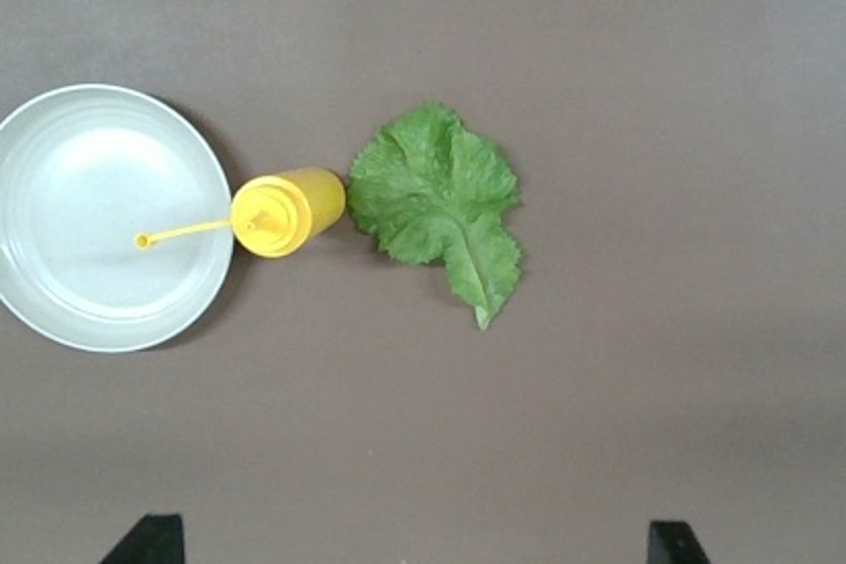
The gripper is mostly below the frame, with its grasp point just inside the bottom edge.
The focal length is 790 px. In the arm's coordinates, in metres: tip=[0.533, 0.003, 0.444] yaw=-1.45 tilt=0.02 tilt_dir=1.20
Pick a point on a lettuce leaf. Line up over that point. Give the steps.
Lettuce leaf: at (432, 191)
Going straight down, the gripper lands at: (466, 270)
Offset right in the image: about -0.025 m
Offset up in the image: about 0.058 m
Image right, in the arm's axes = (cos(yaw), sin(yaw)) = (cos(-1.45), sin(-1.45)) = (0.121, -0.993)
Image up, in the arm's axes = (-sin(yaw), cos(yaw)) = (0.993, 0.121)
Move = offset right * image right + offset up * image up = -0.025 * (0.121, -0.993) + 0.058 * (0.993, 0.121) = (0.055, 0.032) m
Goal = tip + move = (0.533, 0.003) + (0.055, 0.032) = (0.588, 0.035) m
Length of the move = sqrt(0.055^2 + 0.032^2) = 0.064 m
Lined up to begin with (within 0.02 m)? 0.064 >= 0.02, so no
